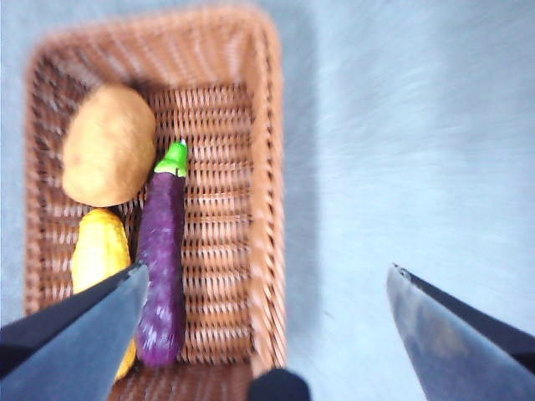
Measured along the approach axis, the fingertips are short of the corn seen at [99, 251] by 4.9 in.
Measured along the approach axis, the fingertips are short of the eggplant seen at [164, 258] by 4.6 in.
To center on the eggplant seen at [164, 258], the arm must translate left.
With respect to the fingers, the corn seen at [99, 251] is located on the left.
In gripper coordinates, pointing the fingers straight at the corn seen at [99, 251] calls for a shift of 5.0 in to the left and 2.4 in down.
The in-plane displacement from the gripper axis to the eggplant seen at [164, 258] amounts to 3.0 in to the left and 2.4 in down.
